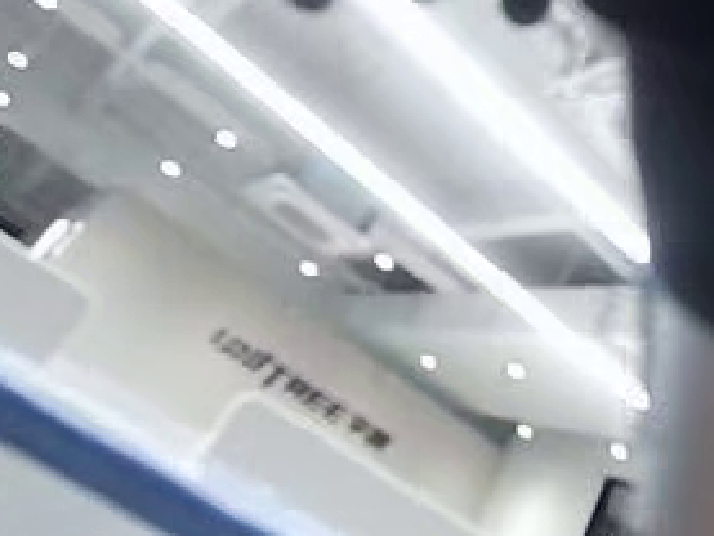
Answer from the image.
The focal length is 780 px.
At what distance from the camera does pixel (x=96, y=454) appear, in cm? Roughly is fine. It's about 11cm away.
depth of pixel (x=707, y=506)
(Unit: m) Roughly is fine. I'd say 0.08m.
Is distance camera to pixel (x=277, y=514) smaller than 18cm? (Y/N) Y
